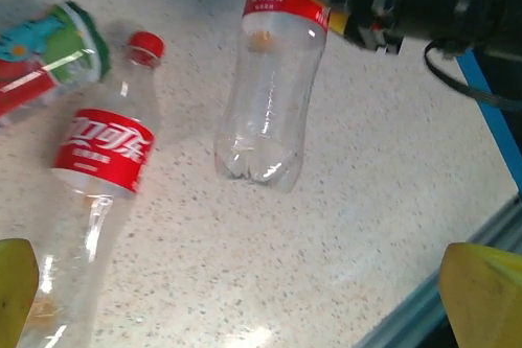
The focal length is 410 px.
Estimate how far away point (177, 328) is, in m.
0.318
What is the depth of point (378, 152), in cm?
47.6
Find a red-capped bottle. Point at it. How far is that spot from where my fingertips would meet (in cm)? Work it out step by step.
Where the fingertips would meet: pixel (236, 263), depth ≈ 9.3 cm
Red-capped bottle: pixel (109, 140), depth ≈ 27.1 cm
Forward = object depth − fingertip depth = 27.1 − 9.3 = 17.8 cm
Right of the fingertips ≈ -8.2 cm
Down from the fingertips ≈ -1.7 cm
Distance = √(forward² + right² + down²) = √(17.8² + (-8.2)² + (-1.7)²) = 19.7 cm
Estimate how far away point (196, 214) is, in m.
0.351
